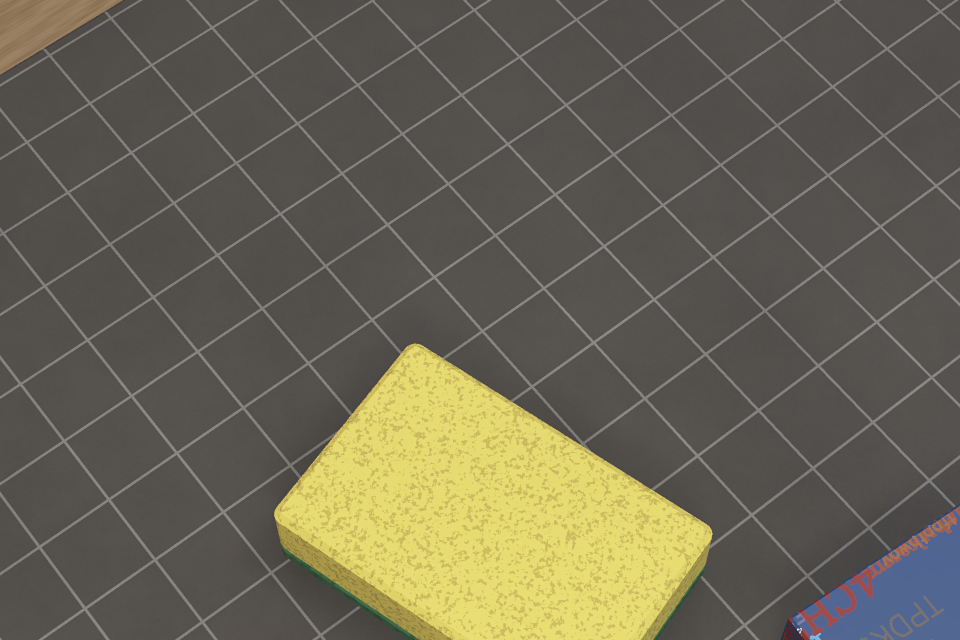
<question>What's the range from the camera to the point at (x=795, y=311)? Tell me briefly.</question>
<answer>The z-distance from the camera to the point at (x=795, y=311) is 654 mm.</answer>
<question>Would you say the point at (x=635, y=455) sits under 330 mm away from the camera? (Y/N)</question>
<answer>N.</answer>
<question>What is the distance between the point at (x=863, y=397) and the point at (x=635, y=455), measured point to point? Tell me briefly.</question>
<answer>The point at (x=863, y=397) and the point at (x=635, y=455) sit about 71 mm from each other.</answer>
<question>Give me the range from the camera to the point at (x=482, y=628). Tell me briefly.</question>
<answer>Along the camera's viewing axis, the point at (x=482, y=628) is 576 mm out.</answer>
<question>what is distance of the sponge at (x=485, y=520) to the camera
Tell me briefly.</question>
<answer>The camera is separated from the sponge at (x=485, y=520) by 591 mm.</answer>
<question>Straight-line distance, the point at (x=238, y=400) to the sponge at (x=485, y=520)? Tell me briefly.</question>
<answer>The distance of the point at (x=238, y=400) from the sponge at (x=485, y=520) is about 95 mm.</answer>
<question>Is the point at (x=238, y=400) more than 500 mm from where the picture was taken? (Y/N)</question>
<answer>Y.</answer>
<question>the depth at the point at (x=805, y=568)? Tell me briefly.</question>
<answer>Relative to the camera, the point at (x=805, y=568) sits at a depth of 615 mm.</answer>
